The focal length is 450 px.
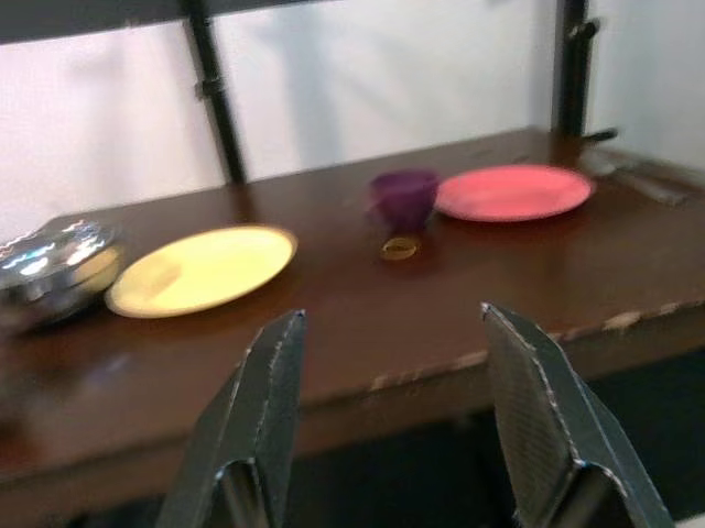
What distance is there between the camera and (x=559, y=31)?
102.6cm

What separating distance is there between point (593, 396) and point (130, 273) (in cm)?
52.4

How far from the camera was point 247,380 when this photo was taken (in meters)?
0.078

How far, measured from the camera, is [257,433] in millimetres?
69

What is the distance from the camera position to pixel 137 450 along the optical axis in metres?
0.285

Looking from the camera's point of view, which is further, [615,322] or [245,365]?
[615,322]

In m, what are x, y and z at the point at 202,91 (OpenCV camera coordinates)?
(-0.297, -0.332, 0.864)

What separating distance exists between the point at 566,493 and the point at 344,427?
9.95 inches

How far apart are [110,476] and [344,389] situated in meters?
0.161

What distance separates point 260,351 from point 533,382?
5.0cm

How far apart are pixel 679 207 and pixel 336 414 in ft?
1.455

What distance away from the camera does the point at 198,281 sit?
0.494 m

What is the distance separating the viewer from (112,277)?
487 mm

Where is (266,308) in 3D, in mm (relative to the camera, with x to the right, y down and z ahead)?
(-83, 42, 416)

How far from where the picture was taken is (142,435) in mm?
288

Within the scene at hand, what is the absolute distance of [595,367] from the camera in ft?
1.078

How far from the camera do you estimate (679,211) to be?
1.574 ft

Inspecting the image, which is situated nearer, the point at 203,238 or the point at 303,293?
the point at 303,293

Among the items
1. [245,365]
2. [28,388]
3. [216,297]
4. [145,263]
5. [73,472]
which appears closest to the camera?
[245,365]

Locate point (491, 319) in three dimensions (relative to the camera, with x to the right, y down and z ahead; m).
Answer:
(0.031, 0.013, 0.101)

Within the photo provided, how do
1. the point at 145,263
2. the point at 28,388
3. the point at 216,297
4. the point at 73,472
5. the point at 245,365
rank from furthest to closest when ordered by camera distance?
1. the point at 145,263
2. the point at 216,297
3. the point at 28,388
4. the point at 73,472
5. the point at 245,365

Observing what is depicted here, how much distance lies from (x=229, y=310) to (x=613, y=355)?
1.059 ft
